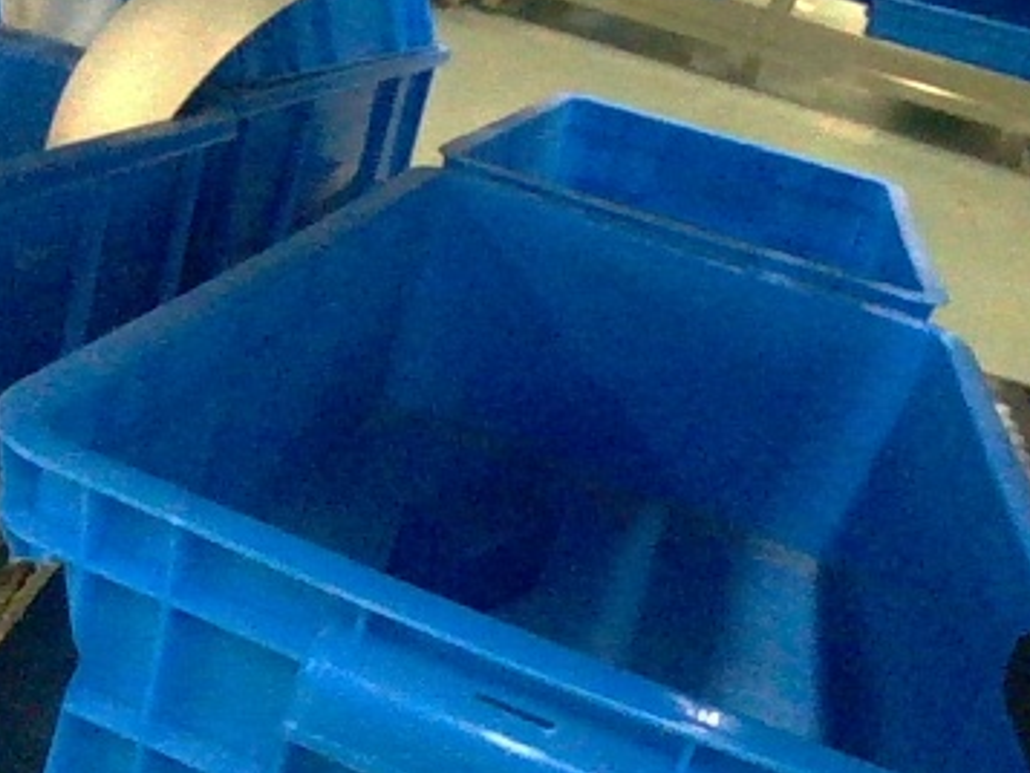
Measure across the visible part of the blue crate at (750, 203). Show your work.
True span ≈ 31.8 cm
Endpoints: (491, 126), (928, 257)
Span in pixels = √((928 - 491)² + (257 - 126)²) = 456 px
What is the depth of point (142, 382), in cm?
38.0
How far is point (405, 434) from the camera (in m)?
0.703
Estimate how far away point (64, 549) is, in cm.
30.4
